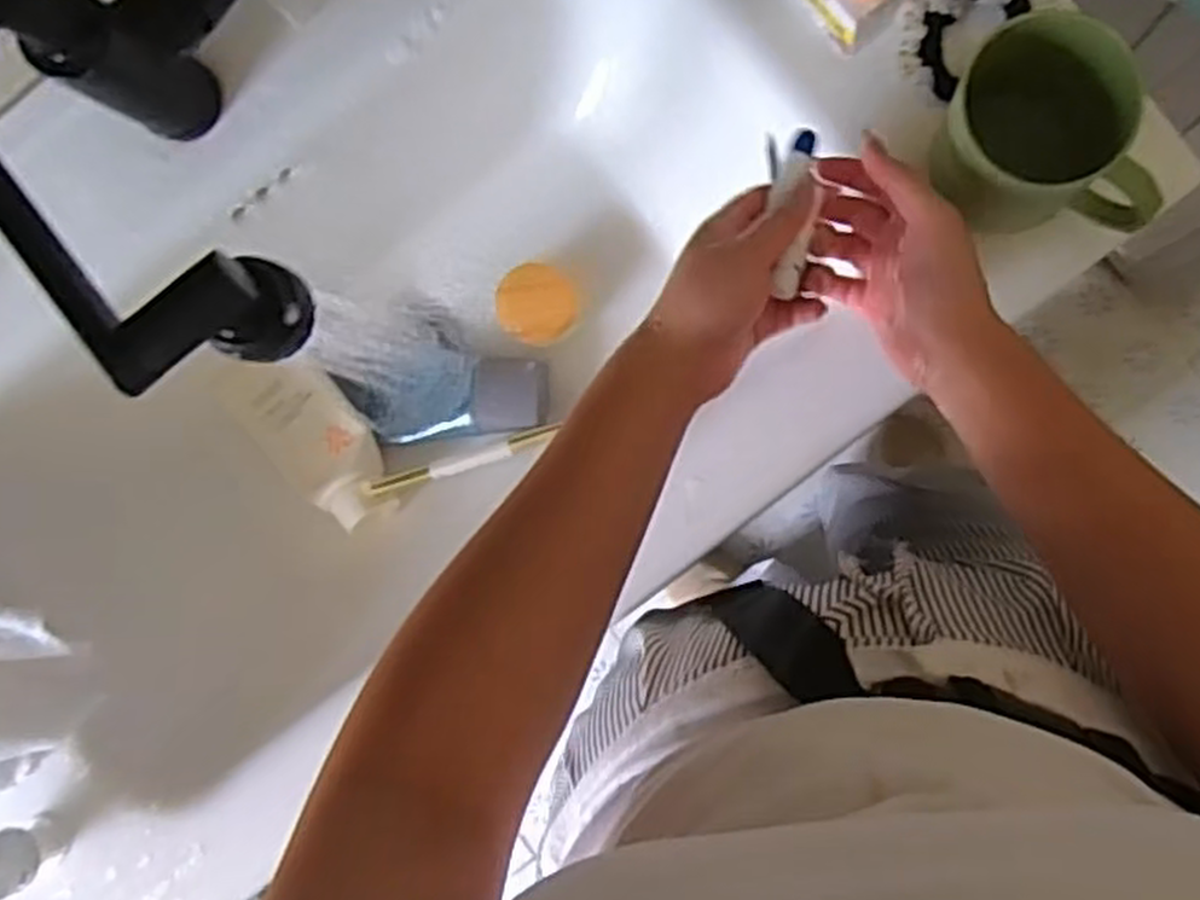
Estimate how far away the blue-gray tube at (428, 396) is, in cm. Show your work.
Edges: (339, 390), (548, 368)
Actual size ≈ 14.9 cm
Size in the image = √((548 - 339)² + (390 - 368)²) = 210 px
Focal length ≈ 970 px
Depth = focal length × actual size / size in the image = 970 × 14.9 / 210 = 68.8 cm
